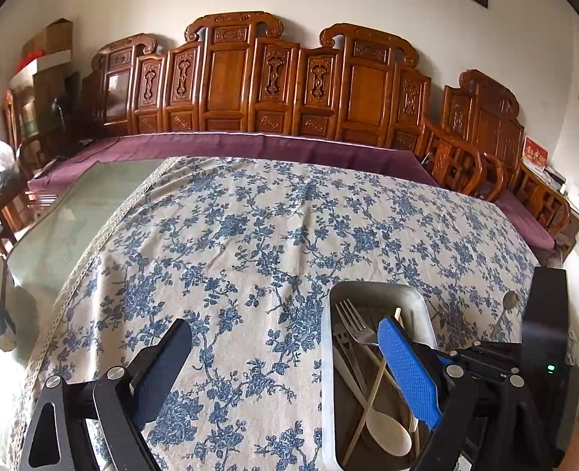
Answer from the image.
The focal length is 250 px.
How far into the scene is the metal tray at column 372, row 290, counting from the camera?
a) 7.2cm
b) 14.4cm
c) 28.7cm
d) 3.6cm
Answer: c
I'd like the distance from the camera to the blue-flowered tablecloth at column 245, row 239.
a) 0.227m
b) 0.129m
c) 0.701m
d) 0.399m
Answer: d
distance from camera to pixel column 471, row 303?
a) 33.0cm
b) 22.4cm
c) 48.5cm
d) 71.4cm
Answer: a
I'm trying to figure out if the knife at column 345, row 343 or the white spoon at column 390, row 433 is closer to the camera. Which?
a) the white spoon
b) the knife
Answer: a
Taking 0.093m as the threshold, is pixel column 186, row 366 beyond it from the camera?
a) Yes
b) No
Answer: a
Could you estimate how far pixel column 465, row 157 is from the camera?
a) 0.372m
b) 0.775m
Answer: b
